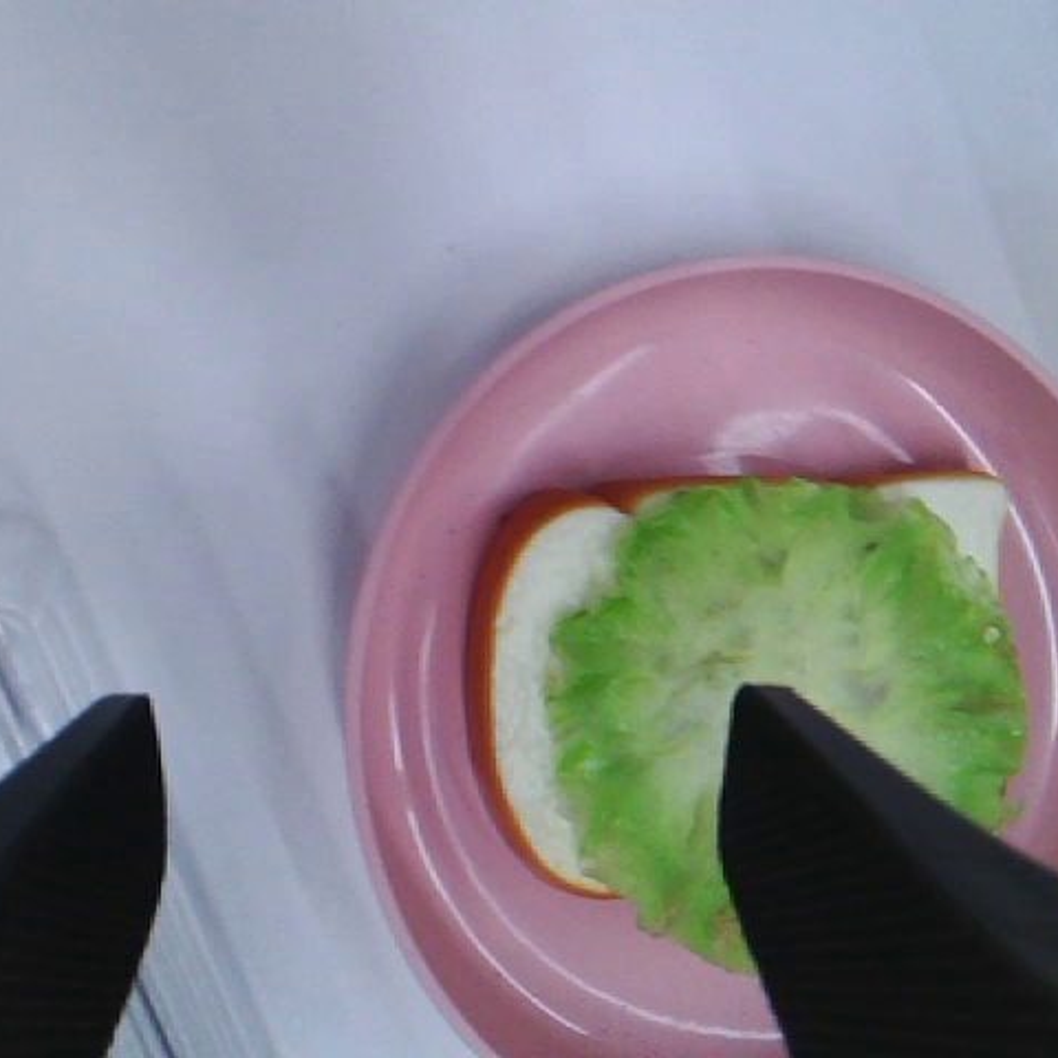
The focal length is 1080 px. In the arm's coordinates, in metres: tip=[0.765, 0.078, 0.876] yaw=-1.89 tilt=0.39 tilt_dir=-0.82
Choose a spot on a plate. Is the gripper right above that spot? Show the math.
Plate: pixel (768, 362)
Spot straight below the gripper: (309, 598)
Error right in the picture ≈ 0.113 m
Error up in the picture ≈ 0.060 m
Picture right, in the arm's axes = (cos(yaw), sin(yaw)) = (cos(-1.89), sin(-1.89)) = (-0.314, -0.949)
Picture up, in the arm's axes = (-sin(yaw), cos(yaw)) = (0.949, -0.314)
Move = error right × picture right + error up × picture up = 0.113 × (-0.314, -0.949) + 0.060 × (0.949, -0.314) = (0.021, -0.126) m
Target = tip + move = (0.765, 0.078) + (0.021, -0.126) = (0.786, -0.048) m
Length of the move = √(0.021² + (-0.126)²) = 0.128 m
Lined up (within 0.02 m)? 0.128 ≥ 0.02, so no
